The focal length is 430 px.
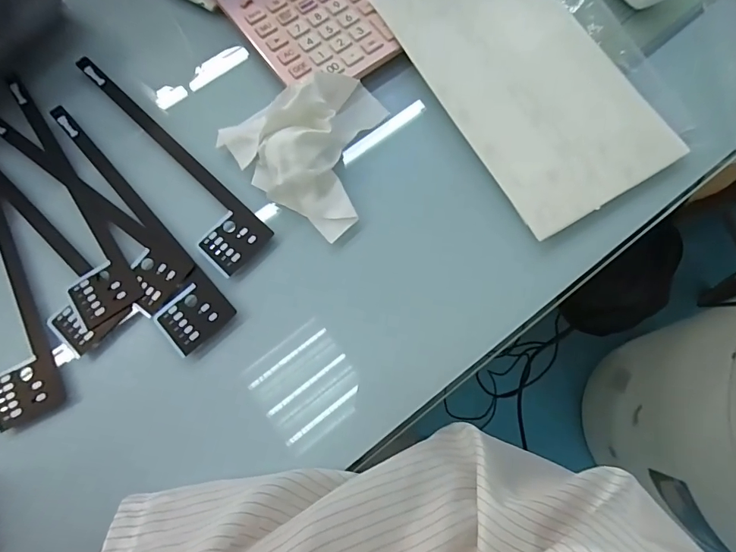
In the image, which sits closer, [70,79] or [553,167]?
[553,167]

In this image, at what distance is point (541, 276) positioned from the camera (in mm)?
302

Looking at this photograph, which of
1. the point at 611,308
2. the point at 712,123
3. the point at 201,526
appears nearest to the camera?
the point at 201,526

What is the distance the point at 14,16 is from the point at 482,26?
353 mm

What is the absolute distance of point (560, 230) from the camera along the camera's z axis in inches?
11.58

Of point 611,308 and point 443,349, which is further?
point 611,308

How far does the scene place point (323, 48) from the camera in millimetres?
331

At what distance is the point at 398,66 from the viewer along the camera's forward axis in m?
0.330

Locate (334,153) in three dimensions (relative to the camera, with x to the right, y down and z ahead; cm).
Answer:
(-2.4, -8.7, 30.6)

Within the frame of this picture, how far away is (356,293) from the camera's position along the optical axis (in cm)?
32.1

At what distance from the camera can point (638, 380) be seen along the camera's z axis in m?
0.750

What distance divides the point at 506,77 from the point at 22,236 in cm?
37.2

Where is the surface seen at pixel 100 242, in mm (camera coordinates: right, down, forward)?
(-186, -24, 299)

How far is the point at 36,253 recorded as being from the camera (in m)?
0.298

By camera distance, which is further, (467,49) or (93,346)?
(467,49)

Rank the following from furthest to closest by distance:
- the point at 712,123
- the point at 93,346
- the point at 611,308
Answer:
the point at 611,308 → the point at 712,123 → the point at 93,346

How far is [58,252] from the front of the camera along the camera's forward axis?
11.70 inches

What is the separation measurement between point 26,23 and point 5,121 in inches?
2.97

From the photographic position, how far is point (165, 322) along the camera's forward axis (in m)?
0.284

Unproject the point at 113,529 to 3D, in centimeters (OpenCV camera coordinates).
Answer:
(-12.4, 12.3, 20.9)

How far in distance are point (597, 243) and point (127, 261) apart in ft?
1.068

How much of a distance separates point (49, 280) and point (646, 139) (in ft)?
1.409

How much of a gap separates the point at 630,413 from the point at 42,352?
32.70 inches
